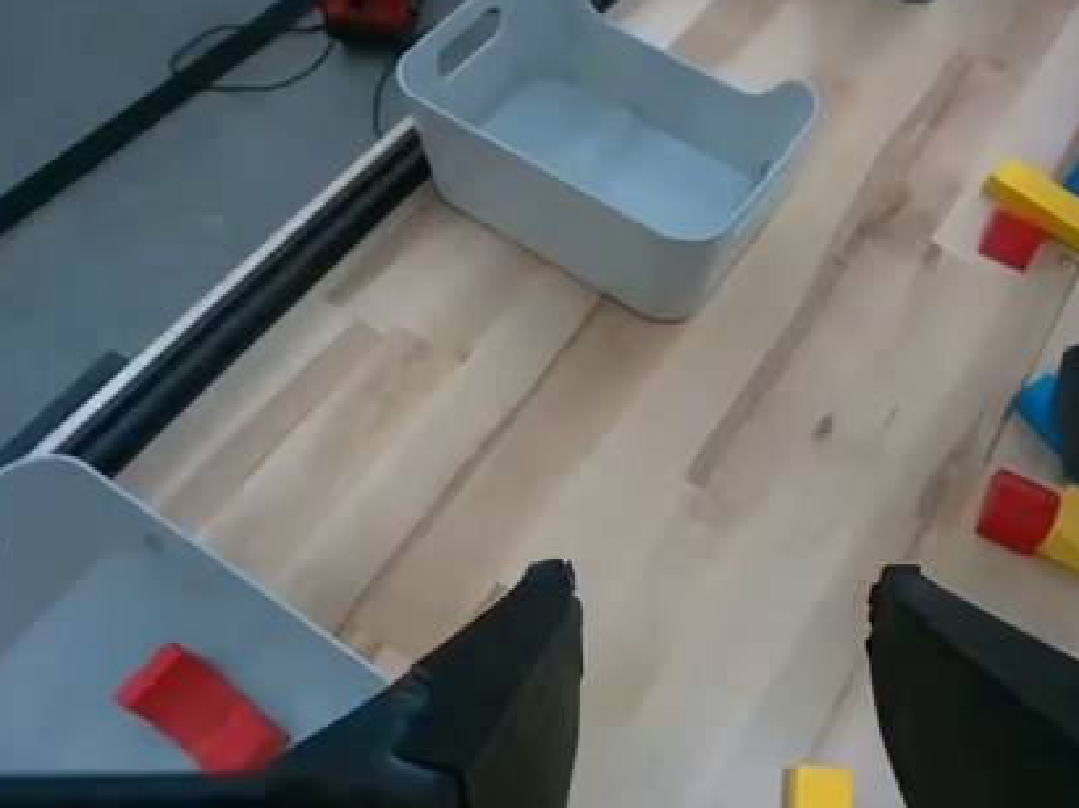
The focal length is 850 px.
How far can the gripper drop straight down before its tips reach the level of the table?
28.9cm.
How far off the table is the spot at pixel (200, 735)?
1.6cm.
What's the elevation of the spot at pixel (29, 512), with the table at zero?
5.9cm.
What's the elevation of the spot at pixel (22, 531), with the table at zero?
5.3cm.
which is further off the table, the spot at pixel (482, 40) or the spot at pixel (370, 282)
The spot at pixel (482, 40).
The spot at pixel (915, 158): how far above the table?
0.0cm.
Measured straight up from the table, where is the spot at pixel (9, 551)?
5.0cm.
